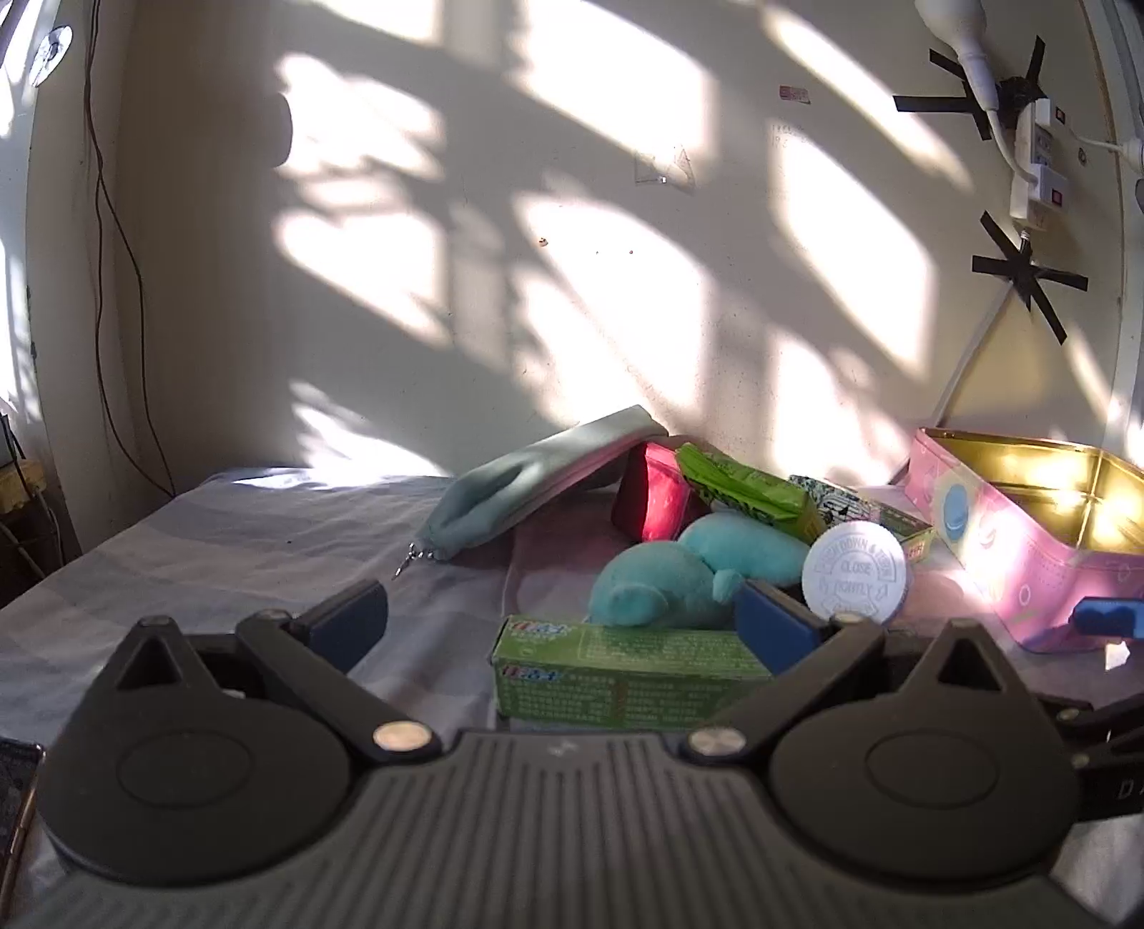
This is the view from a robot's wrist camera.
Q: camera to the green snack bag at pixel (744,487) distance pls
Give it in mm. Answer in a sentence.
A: The green snack bag at pixel (744,487) is at a depth of 259 mm.
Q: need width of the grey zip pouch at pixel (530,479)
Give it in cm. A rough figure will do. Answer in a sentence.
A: The grey zip pouch at pixel (530,479) measures 4 cm across.
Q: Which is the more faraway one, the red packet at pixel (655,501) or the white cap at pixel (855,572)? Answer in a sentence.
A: Measured from the camera, the farther of the red packet at pixel (655,501) and the white cap at pixel (855,572) is the red packet.
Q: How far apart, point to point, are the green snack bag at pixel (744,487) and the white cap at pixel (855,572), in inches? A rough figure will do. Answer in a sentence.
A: The straight-line distance between the green snack bag at pixel (744,487) and the white cap at pixel (855,572) is 3 in.
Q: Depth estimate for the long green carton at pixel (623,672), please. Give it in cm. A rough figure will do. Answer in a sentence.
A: The camera sees the long green carton at pixel (623,672) at a depth of 21 cm.
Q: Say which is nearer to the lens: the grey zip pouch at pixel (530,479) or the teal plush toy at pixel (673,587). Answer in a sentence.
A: Between the teal plush toy at pixel (673,587) and the grey zip pouch at pixel (530,479), the nearer to the camera turns out to be the teal plush toy.
